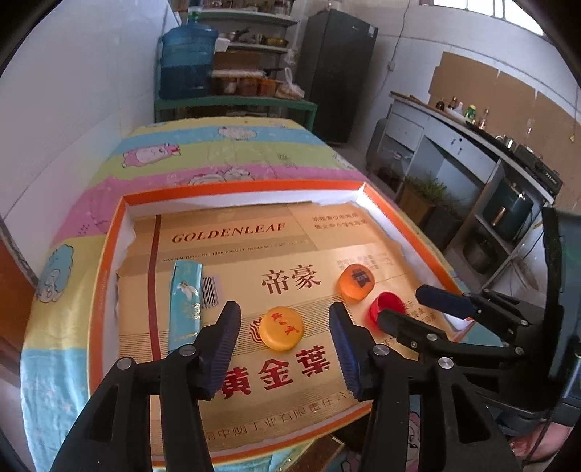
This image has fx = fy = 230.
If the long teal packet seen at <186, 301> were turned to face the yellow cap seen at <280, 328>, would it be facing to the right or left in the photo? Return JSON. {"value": "right"}
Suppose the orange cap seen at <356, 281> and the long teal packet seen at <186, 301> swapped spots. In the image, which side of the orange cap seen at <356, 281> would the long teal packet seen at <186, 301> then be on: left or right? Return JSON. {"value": "right"}
